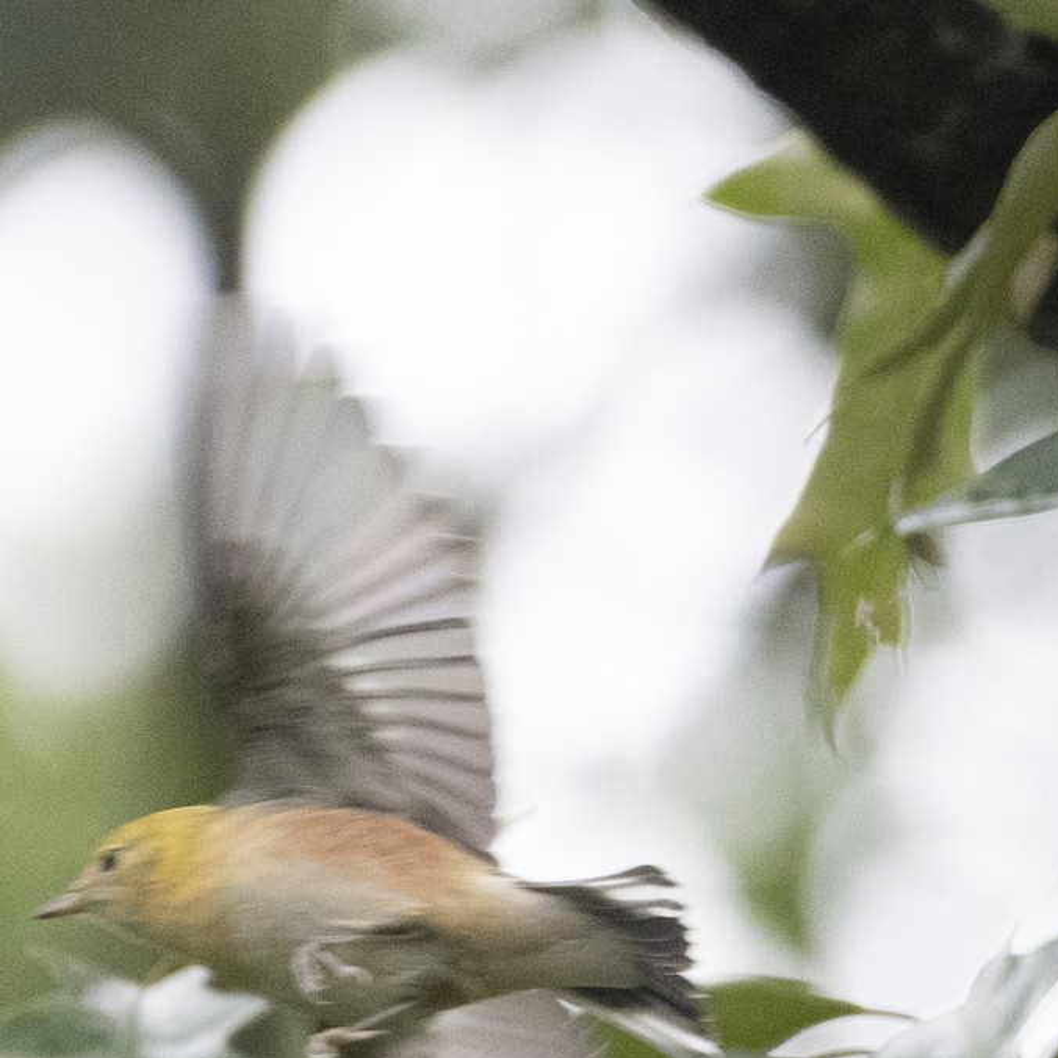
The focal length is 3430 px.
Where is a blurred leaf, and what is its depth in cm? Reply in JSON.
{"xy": [858, 406], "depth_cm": 58.6}
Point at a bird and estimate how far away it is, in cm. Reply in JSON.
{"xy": [376, 806], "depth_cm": 51.3}
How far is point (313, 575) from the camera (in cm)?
49.2
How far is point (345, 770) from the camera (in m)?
0.509
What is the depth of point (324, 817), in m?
0.505
